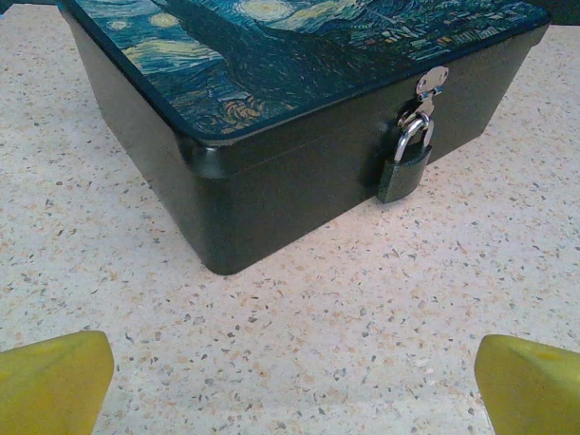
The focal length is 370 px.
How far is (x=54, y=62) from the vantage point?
0.307 metres

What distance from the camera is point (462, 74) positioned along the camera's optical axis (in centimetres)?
19.6

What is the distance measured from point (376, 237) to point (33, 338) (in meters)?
0.175

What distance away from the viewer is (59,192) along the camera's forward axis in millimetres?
215

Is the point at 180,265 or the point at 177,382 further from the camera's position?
the point at 180,265

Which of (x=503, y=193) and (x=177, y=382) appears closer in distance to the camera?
(x=177, y=382)

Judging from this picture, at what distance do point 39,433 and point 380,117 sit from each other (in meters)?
0.165

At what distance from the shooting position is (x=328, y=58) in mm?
167

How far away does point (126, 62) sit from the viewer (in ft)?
0.504

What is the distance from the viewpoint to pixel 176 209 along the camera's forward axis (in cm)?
18.8

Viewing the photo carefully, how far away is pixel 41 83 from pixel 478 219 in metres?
0.335

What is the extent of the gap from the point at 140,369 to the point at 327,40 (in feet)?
0.568

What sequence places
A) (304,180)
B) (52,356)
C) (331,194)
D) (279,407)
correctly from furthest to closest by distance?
(331,194) > (304,180) > (279,407) > (52,356)

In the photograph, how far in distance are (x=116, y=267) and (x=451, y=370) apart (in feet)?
0.551

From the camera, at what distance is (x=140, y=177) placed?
8.99 inches

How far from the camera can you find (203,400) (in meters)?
0.150

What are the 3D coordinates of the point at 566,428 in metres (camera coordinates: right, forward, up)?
(0.048, 0.065, -0.037)

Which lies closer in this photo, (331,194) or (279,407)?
(279,407)

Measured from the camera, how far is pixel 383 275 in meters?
0.195

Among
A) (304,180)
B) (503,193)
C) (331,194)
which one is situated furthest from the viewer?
(503,193)

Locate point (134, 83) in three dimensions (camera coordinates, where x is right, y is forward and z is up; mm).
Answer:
(-61, 144, 53)

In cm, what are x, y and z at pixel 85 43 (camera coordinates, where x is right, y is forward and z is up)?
(-10.6, 18.9, 9.0)

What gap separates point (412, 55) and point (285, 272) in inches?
4.83
